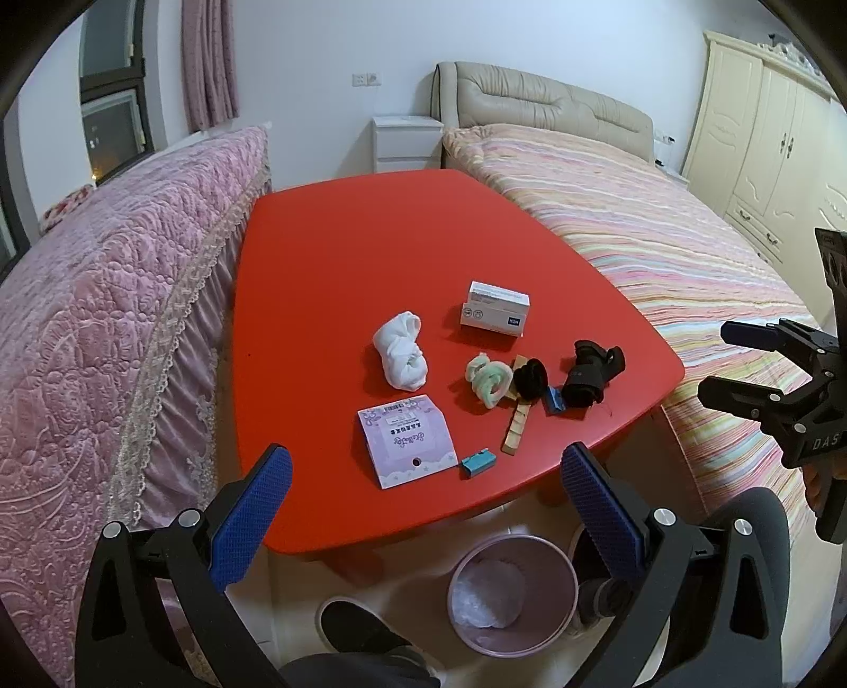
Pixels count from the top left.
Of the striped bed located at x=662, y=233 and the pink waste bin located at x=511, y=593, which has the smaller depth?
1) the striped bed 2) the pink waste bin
2
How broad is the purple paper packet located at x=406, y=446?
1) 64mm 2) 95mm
1
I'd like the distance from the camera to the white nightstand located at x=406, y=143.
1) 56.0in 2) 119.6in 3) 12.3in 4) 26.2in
1
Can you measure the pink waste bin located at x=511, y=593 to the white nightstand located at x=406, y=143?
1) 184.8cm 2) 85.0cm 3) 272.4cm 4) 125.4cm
1
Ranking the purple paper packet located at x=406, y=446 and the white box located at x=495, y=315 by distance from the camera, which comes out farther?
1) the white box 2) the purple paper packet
1
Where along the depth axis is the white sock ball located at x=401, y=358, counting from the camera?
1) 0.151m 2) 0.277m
2
